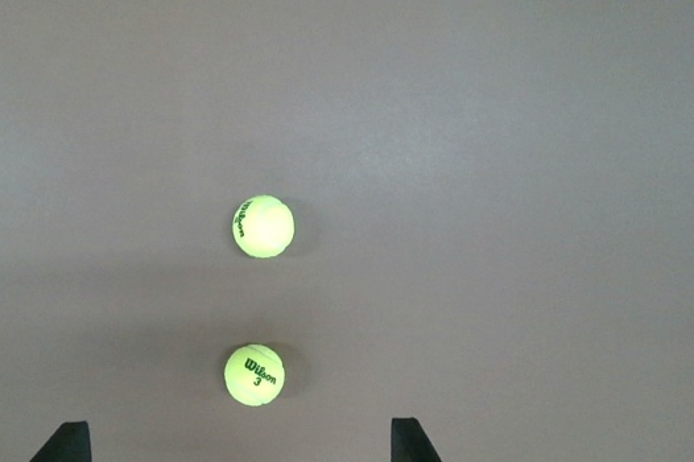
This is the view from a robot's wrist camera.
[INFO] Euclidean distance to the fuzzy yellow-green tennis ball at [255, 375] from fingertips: 40.9 cm.
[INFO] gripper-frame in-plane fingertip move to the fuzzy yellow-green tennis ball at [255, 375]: Left 0.7 cm and down 13.3 cm.
